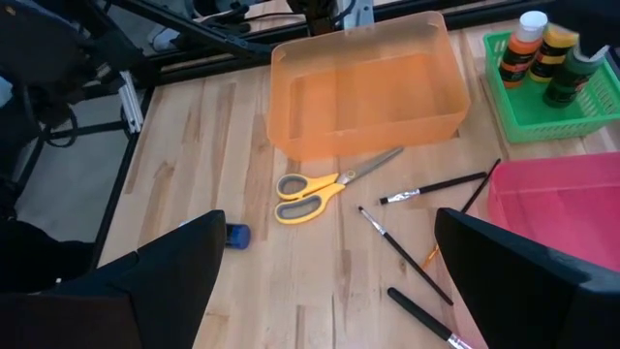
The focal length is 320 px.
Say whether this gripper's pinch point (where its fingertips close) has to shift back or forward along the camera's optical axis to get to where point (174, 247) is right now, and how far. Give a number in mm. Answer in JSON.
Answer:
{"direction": "back", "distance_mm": 33}

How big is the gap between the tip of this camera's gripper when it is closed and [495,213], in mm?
294

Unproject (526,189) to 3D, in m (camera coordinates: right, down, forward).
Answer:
(0.254, 0.021, 0.365)

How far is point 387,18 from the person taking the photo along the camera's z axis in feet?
1.809

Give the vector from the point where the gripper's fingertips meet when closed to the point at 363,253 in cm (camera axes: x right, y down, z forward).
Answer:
(5.7, 8.1, 27.7)

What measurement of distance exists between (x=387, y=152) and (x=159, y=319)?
400 millimetres

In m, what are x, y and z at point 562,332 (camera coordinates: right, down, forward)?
(0.050, 0.031, 0.062)

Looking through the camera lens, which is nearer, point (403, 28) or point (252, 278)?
point (252, 278)

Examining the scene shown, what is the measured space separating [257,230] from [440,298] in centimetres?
24.1

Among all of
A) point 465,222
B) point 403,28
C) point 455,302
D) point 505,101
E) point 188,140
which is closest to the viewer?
point 465,222

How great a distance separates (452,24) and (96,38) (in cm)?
58.5

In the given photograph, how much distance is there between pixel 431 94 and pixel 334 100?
5.71 inches

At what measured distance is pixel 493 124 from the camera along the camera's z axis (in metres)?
0.418

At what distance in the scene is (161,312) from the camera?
0.067m

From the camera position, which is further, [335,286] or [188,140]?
[188,140]

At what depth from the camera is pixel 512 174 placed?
0.342 meters

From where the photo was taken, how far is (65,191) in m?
1.795

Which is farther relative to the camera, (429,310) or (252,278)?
(252,278)

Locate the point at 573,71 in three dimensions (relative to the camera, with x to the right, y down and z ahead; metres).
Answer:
(0.300, -0.113, 0.353)

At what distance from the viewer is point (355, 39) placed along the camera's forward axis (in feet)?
1.612

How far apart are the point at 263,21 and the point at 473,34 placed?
1.275 ft

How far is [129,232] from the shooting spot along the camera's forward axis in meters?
0.490

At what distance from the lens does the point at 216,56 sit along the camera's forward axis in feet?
2.034

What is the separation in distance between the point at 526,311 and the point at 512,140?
38.3 centimetres

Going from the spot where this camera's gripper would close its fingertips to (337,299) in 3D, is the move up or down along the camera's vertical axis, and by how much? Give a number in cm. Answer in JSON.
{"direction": "down", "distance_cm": 13.0}

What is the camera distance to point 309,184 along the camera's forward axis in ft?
1.438

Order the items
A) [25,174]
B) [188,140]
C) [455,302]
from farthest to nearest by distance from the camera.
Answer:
1. [25,174]
2. [188,140]
3. [455,302]
